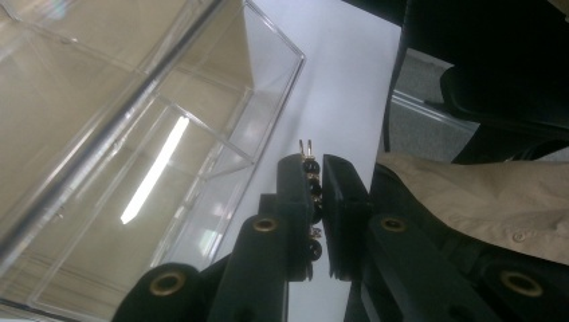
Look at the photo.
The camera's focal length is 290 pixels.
**So how far away from us is the point at (97, 180) in this picture in inches? Roughly is fine. Leave out the unit.**
10

**Which is closer to the camera if you compare the point at (118, 124) and the point at (120, 228)?**
point at (118, 124)

**Compute the depth of the point at (98, 211) in camera coordinates. Report lengths in inches. Roughly is fine. Leave out the unit.**
10

**What is the distance between the camera and the point at (297, 35) in inches? Roughly is fine. Leave out the unit.**
16

